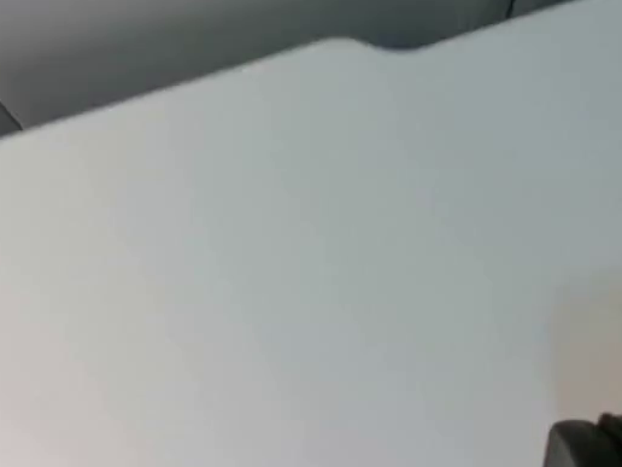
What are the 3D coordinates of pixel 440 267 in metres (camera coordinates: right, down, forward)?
(0.085, 0.022, 0.484)

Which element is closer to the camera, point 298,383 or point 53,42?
point 298,383

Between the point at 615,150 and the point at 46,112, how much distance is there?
16.94 inches

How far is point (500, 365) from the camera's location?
0.451m

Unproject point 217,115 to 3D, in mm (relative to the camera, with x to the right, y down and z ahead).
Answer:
(-70, -88, 558)

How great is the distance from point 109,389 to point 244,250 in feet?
0.413

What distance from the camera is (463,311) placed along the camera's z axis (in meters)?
0.469

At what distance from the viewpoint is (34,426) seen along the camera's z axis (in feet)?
1.555

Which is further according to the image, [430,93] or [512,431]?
[430,93]

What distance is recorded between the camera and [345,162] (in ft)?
1.727

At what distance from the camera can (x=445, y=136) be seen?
0.524 metres

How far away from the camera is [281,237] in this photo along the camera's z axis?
50.8 centimetres

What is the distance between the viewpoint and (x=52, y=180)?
0.552 metres

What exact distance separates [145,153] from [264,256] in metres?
0.127

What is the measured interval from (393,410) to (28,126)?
37.6 centimetres

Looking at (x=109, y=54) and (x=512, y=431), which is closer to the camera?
(x=512, y=431)

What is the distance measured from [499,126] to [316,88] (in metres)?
0.137

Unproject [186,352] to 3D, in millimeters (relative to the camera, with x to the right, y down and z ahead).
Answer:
(-81, 78, 482)

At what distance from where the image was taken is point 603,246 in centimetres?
47.5

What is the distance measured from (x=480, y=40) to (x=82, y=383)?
37.2cm

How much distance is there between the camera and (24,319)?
507 mm
